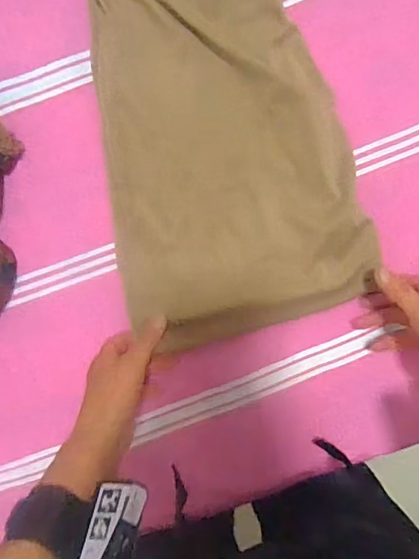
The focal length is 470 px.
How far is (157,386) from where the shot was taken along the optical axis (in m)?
0.501

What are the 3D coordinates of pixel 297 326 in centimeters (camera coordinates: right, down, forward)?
(9.7, 5.1, 51.6)

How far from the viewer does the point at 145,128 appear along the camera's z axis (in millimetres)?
436

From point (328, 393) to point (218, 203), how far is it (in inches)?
9.28

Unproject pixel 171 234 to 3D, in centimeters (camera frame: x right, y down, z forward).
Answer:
(-3.7, -4.4, 45.5)

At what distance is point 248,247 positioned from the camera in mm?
461

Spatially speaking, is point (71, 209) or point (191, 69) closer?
point (191, 69)

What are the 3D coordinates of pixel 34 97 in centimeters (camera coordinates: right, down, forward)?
(-17.4, -18.1, 45.8)

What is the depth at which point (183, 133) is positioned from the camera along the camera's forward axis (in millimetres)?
445

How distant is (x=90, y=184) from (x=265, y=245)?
190 millimetres

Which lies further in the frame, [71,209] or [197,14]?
[71,209]

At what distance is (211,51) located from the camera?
43.1 centimetres

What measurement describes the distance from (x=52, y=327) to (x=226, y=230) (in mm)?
208

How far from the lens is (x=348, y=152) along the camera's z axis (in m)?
0.440

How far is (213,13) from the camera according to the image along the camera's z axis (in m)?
0.419

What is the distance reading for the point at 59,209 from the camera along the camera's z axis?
47.8cm

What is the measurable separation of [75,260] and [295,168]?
242 millimetres

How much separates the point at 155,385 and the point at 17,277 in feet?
0.584

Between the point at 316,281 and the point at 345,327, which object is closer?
the point at 316,281

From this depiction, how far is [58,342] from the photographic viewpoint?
501mm

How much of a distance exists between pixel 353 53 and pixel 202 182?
0.666ft
